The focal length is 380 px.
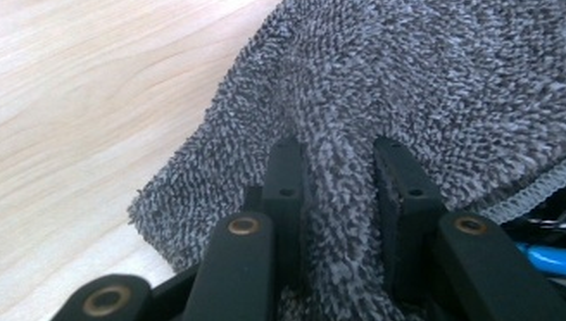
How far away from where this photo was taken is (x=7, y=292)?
13.3 centimetres

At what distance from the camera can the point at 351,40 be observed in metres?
0.113

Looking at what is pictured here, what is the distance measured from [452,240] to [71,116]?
0.494ft

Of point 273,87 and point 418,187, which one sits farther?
point 273,87

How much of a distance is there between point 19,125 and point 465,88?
165mm

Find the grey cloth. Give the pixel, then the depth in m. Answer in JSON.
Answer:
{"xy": [452, 83], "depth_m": 0.102}

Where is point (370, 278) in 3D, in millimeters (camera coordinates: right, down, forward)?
(17, 23, 75)

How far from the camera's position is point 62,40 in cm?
16.8

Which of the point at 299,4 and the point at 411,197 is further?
the point at 299,4

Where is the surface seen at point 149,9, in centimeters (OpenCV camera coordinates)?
(-6.2, -7.0, 17.2)

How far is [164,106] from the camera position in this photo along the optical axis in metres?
0.156

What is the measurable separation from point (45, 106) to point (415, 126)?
0.146m

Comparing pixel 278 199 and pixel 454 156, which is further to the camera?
pixel 454 156

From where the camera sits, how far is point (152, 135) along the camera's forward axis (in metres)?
0.151

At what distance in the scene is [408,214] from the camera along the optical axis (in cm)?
6.9

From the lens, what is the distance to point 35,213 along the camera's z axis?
5.60 inches

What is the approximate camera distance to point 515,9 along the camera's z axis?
0.113 meters
